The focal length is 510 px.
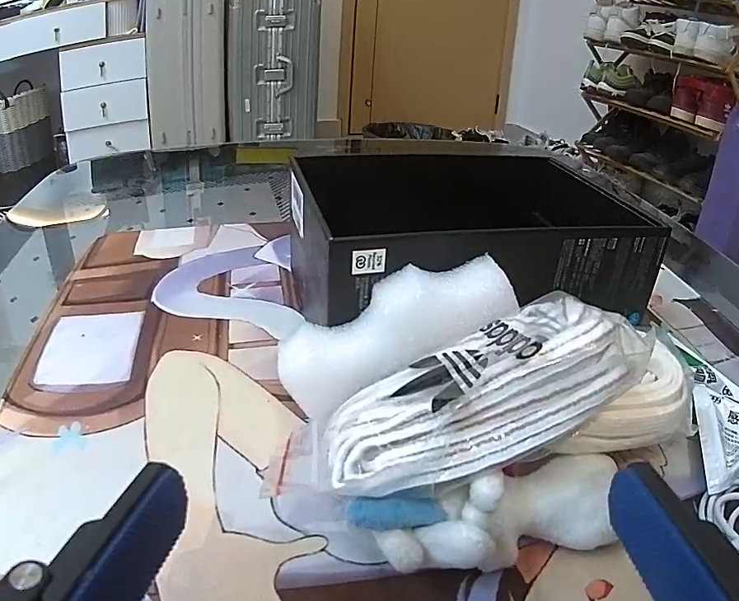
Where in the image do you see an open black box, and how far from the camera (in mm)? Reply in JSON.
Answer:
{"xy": [468, 232], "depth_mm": 197}

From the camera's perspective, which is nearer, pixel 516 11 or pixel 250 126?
pixel 250 126

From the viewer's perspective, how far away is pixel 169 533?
0.301 feet

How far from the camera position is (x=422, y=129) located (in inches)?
57.09

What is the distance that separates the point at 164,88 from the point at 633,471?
195.4 cm

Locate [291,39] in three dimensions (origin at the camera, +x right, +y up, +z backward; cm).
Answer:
(-30.1, 96.7, -169.3)

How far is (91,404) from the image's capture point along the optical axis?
202 mm

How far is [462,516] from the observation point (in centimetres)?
13.6

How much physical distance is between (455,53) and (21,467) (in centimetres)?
267.7

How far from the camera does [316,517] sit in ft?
0.54

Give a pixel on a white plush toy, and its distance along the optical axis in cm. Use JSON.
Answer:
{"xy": [484, 523], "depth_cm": 13.3}

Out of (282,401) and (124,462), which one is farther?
(282,401)

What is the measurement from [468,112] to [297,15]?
1.25m

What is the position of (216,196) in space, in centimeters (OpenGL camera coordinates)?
(-13.9, 9.4, -43.7)

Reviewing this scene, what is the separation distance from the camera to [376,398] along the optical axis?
0.16m

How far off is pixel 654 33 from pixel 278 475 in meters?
1.75

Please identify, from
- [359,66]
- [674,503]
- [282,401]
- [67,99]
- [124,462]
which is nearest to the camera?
[674,503]

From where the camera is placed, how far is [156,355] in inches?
9.32

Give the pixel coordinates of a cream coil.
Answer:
(641, 397)

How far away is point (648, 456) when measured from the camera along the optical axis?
0.19m
